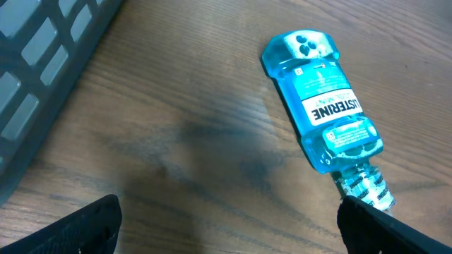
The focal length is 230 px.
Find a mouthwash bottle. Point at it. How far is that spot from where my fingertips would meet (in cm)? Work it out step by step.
Where the fingertips would meet: at (225, 208), depth ≈ 9.5 cm
Mouthwash bottle: at (341, 141), depth ≈ 18.6 cm
Forward = object depth - fingertip depth = 18.6 - 9.5 = 9.1 cm
Right of the fingertips ≈ 9.4 cm
Down from the fingertips ≈ -2.2 cm
Total distance = sqrt(forward^2 + right^2 + down^2) = sqrt(9.1^2 + 9.4^2 + (-2.2)^2) = 13.3 cm
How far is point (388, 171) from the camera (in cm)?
22.8
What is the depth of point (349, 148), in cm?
18.6
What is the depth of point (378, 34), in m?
0.299
